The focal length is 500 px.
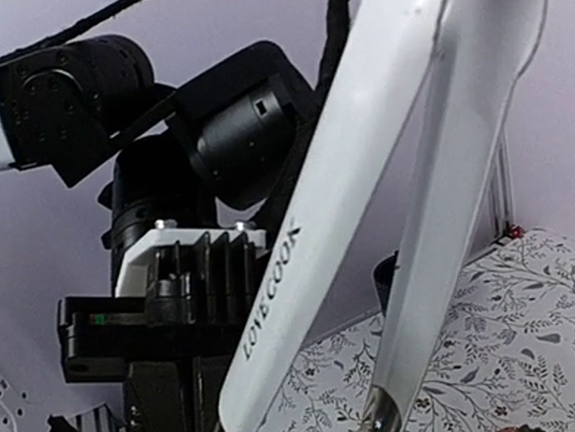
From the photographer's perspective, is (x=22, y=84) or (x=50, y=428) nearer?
(x=22, y=84)

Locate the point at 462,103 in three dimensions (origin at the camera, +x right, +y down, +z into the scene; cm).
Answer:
(2.6, -1.7, 7.1)

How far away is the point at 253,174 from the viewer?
8.97 inches

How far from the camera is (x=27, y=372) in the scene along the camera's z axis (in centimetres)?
60.7

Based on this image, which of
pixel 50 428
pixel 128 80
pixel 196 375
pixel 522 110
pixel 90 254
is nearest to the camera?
pixel 196 375

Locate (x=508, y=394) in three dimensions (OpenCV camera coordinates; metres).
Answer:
(0.243, 0.198, 0.494)

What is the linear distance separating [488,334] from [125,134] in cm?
53.5

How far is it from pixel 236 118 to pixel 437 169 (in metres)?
0.156

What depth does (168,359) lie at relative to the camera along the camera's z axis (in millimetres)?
181

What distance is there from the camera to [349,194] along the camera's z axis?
77mm

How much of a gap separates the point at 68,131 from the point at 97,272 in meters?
0.436

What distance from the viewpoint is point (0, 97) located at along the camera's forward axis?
0.738ft

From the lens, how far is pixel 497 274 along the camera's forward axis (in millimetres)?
711

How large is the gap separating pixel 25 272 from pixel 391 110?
623mm

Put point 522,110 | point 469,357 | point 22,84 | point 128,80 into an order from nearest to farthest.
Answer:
point 22,84, point 128,80, point 469,357, point 522,110

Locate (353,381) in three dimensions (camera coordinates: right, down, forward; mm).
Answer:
(81, 205, 594)

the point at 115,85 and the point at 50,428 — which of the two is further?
the point at 50,428

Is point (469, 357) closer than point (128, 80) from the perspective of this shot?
No

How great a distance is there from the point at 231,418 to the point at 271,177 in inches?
5.05

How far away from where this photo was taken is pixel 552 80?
0.645 m

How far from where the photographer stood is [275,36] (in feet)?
2.045

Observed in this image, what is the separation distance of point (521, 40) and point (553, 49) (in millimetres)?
689

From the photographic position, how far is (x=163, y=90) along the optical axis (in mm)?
282
